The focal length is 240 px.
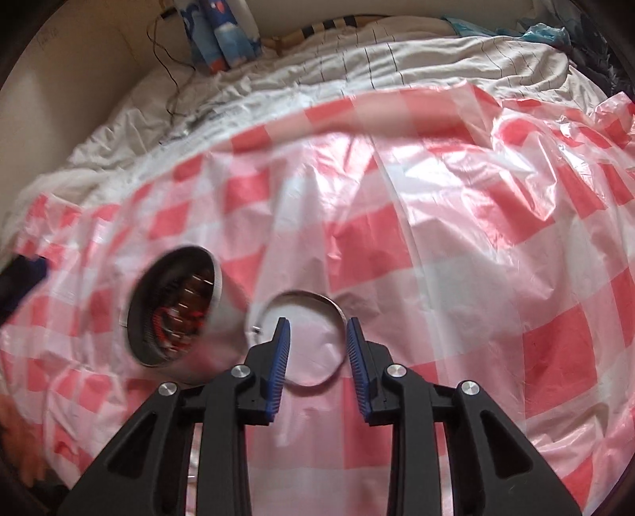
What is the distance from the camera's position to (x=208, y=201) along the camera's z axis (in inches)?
10.07

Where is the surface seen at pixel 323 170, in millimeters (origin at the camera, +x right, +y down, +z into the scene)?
(4, -87, 211)

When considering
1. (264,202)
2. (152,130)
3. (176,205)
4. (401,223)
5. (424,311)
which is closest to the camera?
(424,311)

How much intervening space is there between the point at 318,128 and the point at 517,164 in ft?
0.709

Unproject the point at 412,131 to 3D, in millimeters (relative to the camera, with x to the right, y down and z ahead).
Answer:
(100, -143, 218)

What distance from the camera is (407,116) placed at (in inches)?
8.48

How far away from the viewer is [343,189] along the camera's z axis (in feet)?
0.638

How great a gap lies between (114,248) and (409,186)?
0.367m

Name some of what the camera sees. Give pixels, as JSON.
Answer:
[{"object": "thin metal bangle", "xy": [302, 341]}]

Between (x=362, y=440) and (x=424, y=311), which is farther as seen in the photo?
(x=424, y=311)

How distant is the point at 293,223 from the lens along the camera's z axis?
183 millimetres

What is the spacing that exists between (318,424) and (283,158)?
25.0 centimetres

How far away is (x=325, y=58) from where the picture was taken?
42.5 centimetres

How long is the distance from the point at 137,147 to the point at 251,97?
1.277 feet

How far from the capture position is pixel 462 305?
11.8 cm

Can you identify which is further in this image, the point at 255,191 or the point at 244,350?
the point at 255,191

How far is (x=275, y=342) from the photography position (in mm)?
101

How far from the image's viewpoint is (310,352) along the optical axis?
0.455 feet
